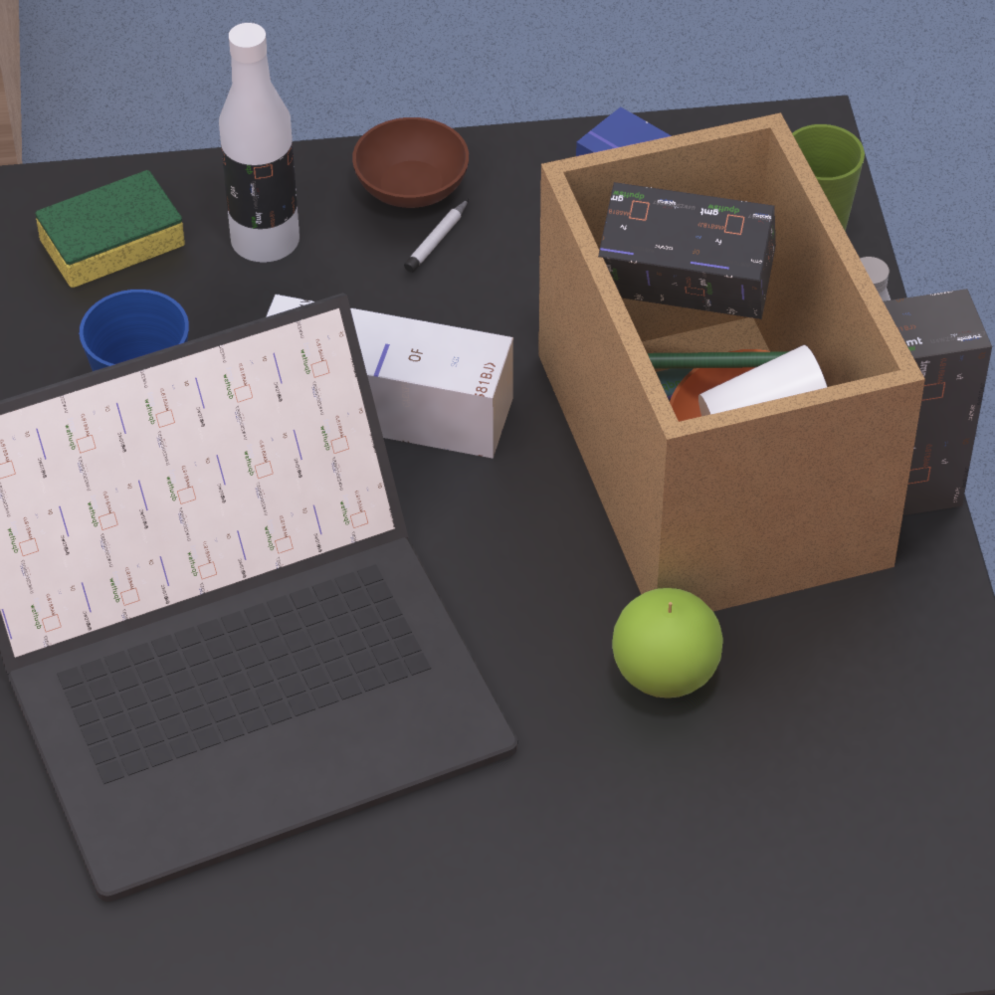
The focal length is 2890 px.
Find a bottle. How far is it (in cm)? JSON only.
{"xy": [257, 154], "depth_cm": 241.1}
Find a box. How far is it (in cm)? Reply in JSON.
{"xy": [690, 250], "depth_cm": 219.5}
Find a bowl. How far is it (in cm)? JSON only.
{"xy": [410, 161], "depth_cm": 258.3}
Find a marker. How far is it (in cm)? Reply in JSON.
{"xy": [712, 359], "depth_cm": 225.7}
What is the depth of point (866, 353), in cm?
219.4
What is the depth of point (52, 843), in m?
2.124
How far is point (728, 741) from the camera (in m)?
2.181
